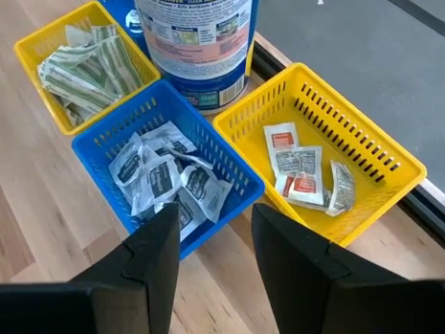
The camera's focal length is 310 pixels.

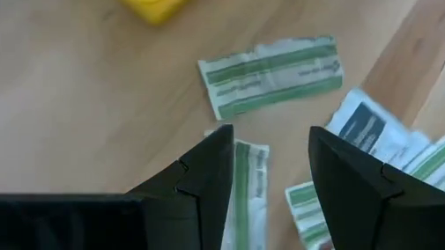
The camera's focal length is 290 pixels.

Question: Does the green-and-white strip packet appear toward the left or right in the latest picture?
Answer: right

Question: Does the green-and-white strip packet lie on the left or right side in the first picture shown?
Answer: left

